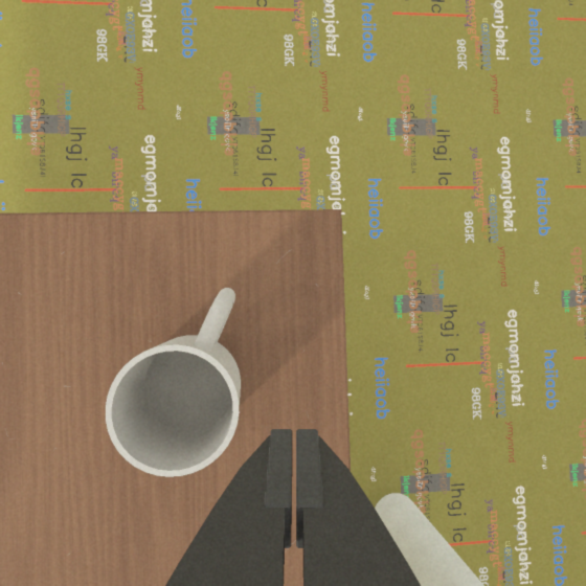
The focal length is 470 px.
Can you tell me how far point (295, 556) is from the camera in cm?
32.7

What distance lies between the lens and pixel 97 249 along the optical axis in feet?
1.05

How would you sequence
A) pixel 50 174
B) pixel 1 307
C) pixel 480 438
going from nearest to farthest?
pixel 1 307
pixel 50 174
pixel 480 438

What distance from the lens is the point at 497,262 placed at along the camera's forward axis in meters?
0.99

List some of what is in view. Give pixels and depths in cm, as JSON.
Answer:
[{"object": "mug", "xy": [178, 400], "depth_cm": 31.8}]

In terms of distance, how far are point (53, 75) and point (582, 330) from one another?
120.1 cm

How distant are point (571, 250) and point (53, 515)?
1056 millimetres

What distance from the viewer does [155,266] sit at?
0.32 m

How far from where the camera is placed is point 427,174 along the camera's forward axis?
38.41 inches

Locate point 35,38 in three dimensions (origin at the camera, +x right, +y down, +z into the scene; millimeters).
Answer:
(-501, -494, 903)

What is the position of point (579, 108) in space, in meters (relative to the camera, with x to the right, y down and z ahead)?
(0.624, -0.403, 1.015)

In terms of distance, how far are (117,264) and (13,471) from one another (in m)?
0.15

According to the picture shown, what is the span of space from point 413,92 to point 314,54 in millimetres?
222

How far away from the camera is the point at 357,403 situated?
946 millimetres

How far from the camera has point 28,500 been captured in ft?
1.02

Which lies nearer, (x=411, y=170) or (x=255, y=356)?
(x=255, y=356)

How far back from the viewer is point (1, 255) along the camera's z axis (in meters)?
0.31

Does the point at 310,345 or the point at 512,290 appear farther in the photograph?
the point at 512,290
